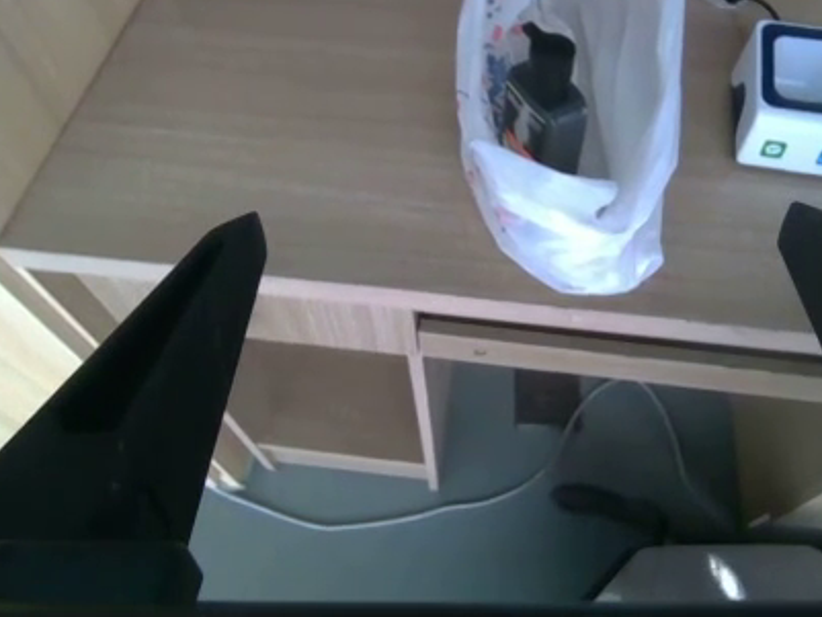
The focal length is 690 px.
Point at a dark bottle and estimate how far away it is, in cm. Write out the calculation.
Location: (542, 124)
Edge pixels: (506, 89), (584, 105)
Apparent size = √((584 − 506)² + (105 − 89)²) = 80 px
Actual size ≈ 5.8 cm
Depth = focal length × actual size / apparent size = 690 × 5.8 / 80 = 50.0 cm
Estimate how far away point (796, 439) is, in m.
0.963
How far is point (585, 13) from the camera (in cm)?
62.3
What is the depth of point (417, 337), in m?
0.607
